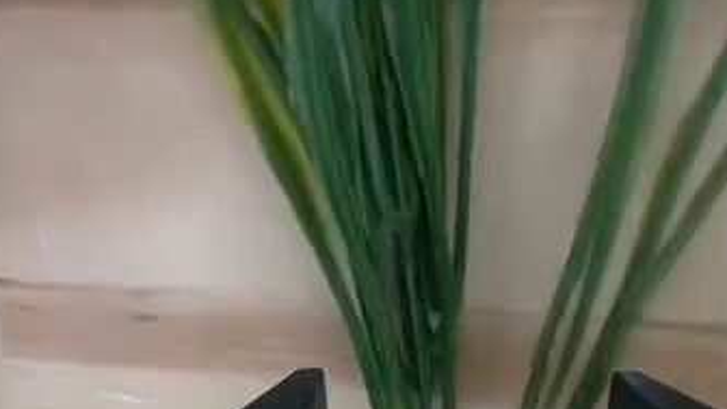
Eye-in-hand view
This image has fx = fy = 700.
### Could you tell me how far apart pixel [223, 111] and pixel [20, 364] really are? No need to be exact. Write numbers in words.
Eight centimetres

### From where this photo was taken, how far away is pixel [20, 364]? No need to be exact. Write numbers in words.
Sixteen centimetres

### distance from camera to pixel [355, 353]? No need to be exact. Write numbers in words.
Fourteen centimetres

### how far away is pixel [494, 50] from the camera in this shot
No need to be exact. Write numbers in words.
Thirteen centimetres

